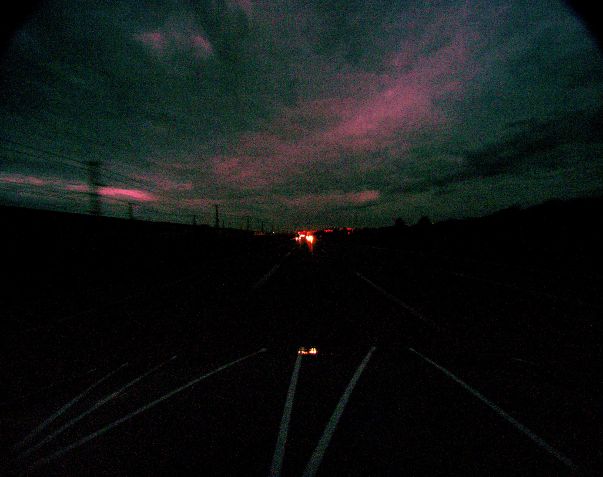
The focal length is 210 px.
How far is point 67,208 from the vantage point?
32.2m

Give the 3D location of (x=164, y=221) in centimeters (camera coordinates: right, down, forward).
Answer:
(-2102, -288, 3215)

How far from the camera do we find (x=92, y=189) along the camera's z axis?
30.8 m

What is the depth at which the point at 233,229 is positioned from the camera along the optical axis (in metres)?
63.9

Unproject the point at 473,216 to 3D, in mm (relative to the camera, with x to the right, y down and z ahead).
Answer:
(44402, -6485, 55157)

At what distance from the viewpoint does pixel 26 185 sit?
75.9 ft

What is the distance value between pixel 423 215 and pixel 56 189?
7844 centimetres

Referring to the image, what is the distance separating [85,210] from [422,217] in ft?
252

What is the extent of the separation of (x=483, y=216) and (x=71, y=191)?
246ft

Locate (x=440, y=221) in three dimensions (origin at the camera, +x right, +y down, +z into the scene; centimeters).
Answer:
(4256, -591, 6539)

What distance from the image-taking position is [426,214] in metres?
65.4

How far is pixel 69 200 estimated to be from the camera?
1259 inches

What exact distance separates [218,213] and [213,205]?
356 centimetres

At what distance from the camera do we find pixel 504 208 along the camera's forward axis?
4702cm

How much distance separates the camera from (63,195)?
1194 inches

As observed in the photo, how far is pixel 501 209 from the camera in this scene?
140 feet
